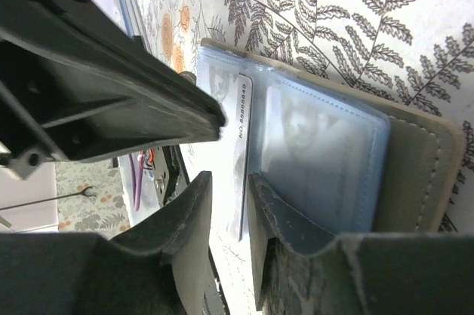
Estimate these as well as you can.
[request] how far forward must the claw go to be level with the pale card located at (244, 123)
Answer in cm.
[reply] Something like 2.1 centimetres.
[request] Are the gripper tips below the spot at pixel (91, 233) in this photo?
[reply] Nope.
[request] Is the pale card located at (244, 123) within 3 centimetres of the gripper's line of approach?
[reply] yep
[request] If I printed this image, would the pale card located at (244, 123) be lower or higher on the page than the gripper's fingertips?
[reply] In the image, the pale card located at (244, 123) appears higher than the gripper's fingertips.
